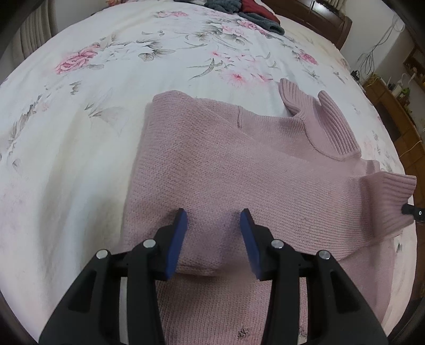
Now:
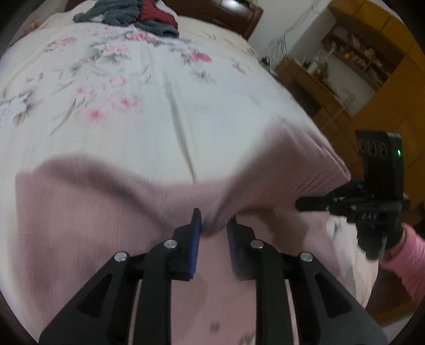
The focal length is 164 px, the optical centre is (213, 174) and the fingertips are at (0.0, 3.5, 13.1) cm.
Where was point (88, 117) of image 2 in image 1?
[231, 76]
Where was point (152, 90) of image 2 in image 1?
[279, 74]
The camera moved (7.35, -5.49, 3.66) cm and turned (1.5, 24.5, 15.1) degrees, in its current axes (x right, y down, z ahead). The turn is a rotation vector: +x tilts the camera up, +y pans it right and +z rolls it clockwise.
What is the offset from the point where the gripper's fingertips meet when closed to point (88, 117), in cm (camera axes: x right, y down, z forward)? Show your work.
Same point in image 1: (231, 76)
Lens distortion: too large to triangulate
Estimated depth ≈ 17.1 cm
Right of the camera ≈ -17.8 cm
Down from the camera ≈ -8.2 cm
From the fingertips = (right, down, depth) − fingertips = (-17.8, -8.2, 17.1) − (0.0, 3.5, 13.1) = (-17.8, -11.7, 4.0) cm
Between the fingers? no
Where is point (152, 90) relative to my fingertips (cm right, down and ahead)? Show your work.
Same point in image 1: (279, 74)
Lens distortion: too large to triangulate
Estimated depth ≈ 27.0 cm
Right of the camera ≈ -11.9 cm
Down from the camera ≈ -16.3 cm
From the fingertips = (right, down, depth) − fingertips = (-11.9, -16.3, 27.0) − (0.0, 3.5, 13.1) = (-11.9, -19.8, 13.9) cm
Between the fingers? no
